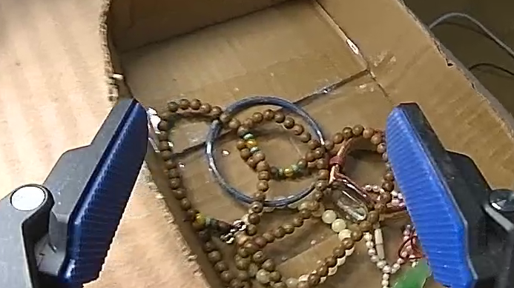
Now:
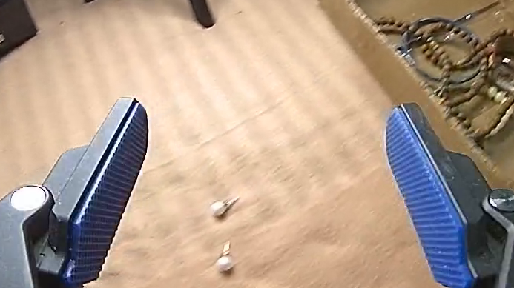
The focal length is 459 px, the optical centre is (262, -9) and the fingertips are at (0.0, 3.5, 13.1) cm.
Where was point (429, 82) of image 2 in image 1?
[238, 201]
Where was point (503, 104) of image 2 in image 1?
[342, 238]
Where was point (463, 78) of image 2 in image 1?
[290, 196]
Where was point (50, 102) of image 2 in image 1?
out of view
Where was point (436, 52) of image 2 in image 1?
[254, 155]
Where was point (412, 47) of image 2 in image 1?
[221, 145]
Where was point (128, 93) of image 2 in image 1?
out of view
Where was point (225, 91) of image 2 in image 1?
out of view
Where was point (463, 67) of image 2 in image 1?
[294, 176]
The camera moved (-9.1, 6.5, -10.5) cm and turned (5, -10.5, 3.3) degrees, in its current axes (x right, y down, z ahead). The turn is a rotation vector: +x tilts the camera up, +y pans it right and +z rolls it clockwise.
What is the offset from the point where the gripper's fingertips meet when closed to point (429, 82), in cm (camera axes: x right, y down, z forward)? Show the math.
In image 1: (238, 201)
Lens distortion: noticeable, but triangulation still works here
With the camera's turn undone = (238, 201) rotated by (-5, 10.5, -3.3) degrees = (337, 253)
Disparity in y = 253 - 82 = 171 px
Pixels from centre = 253 - (-9) = 262 px
Depth = (focal length * move down - pixels from centre * move ahead) / disparity = (459 * 6.5 - 262 * (-10.5)) / 171 = (2983.5 - (-2751)) / 171 = 5734.5 / 171 = 33.5 cm
Right of the camera: about 13.0 cm
Down from the camera: about 7.1 cm
From the fingertips = (right, down, depth) - fingertips = (13.0, 7.1, 33.5) - (0.0, 3.5, 13.1) = (13.0, 3.6, 20.4) cm
Between the fingers? no
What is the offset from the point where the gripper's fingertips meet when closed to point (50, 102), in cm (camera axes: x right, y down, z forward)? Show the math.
In image 1: out of view, so can't triangulate
Estimated depth: about 32.6 cm
Right of the camera: about -16.7 cm
Down from the camera: about 8.7 cm
From the fingertips = (right, down, depth) - fingertips = (-16.7, 8.7, 32.6) - (0.0, 3.5, 13.1) = (-16.7, 5.2, 19.5) cm
Between the fingers? no
